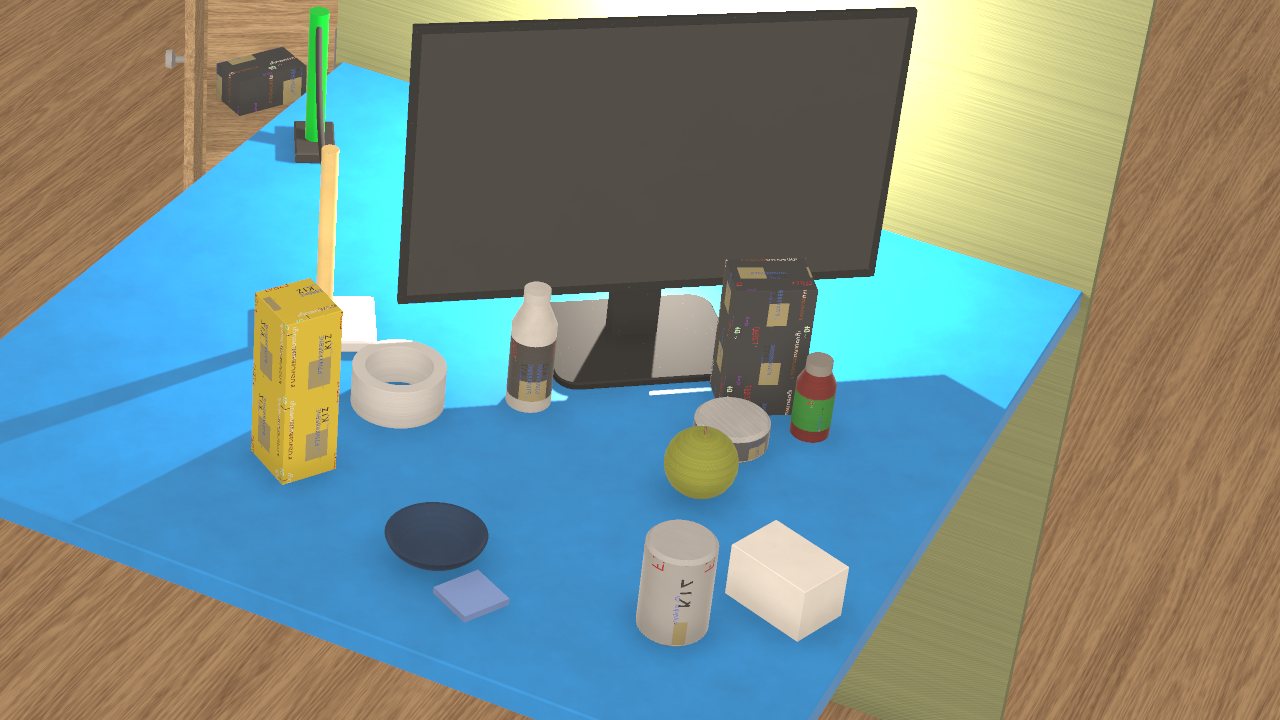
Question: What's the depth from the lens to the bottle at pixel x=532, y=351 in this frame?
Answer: 3.23 m

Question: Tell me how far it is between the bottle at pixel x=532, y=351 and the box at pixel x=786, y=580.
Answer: 0.44 m

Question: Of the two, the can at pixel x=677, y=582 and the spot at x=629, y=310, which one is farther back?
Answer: the spot at x=629, y=310

